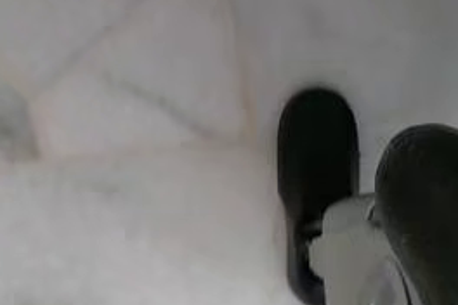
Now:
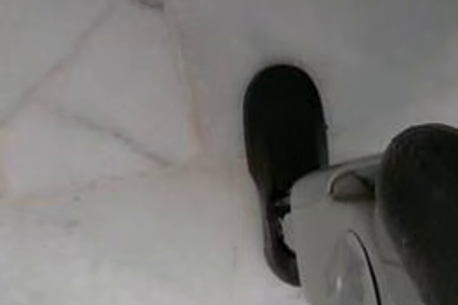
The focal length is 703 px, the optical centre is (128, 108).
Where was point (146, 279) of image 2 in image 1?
[182, 250]
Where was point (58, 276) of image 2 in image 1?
[93, 242]
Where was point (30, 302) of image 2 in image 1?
[64, 266]
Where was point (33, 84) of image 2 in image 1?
[80, 47]
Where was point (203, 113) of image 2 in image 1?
[251, 86]
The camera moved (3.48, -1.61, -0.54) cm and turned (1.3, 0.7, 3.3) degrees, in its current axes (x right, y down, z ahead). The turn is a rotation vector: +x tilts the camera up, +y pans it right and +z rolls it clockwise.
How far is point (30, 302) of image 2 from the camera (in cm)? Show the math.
Match in image 1: (64, 266)
Lens distortion: small
With the camera's turn undone = (64, 266) rotated by (-1.3, -0.7, -3.3) degrees = (65, 287)
Disparity in x = 65 - 30 = 35 px
Pixels from centre = 65 - 128 = -63 px
Depth = (focal length · move right - pixels from centre · move ahead) / disparity = (703 · 3.48 - (-63) · (-0.54)) / 35 = (2446.44 - 34.02) / 35 = 2412.42 / 35 = 68.9 cm
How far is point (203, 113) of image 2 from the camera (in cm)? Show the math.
Match in image 1: (251, 86)
Lens distortion: small
With the camera's turn undone = (251, 86) rotated by (-1.3, -0.7, -3.3) degrees = (241, 95)
Disparity in x = 241 - 203 = 38 px
Pixels from centre = 241 - 128 = 113 px
Depth = (focal length · move right - pixels from centre · move ahead) / disparity = (703 · 3.48 - 113 · (-0.54)) / 38 = (2446.44 - (-61.02)) / 38 = 2507.46 / 38 = 66.0 cm
